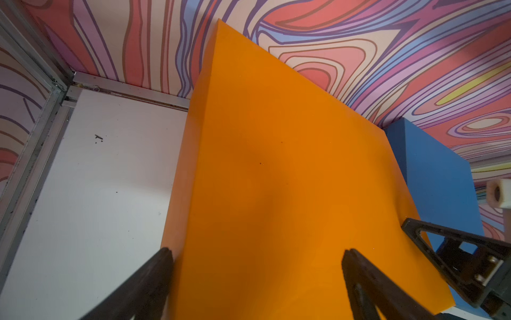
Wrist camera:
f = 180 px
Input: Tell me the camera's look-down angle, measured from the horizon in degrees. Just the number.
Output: 63
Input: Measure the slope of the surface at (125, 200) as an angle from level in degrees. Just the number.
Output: 0
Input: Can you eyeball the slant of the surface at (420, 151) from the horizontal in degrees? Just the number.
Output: 3
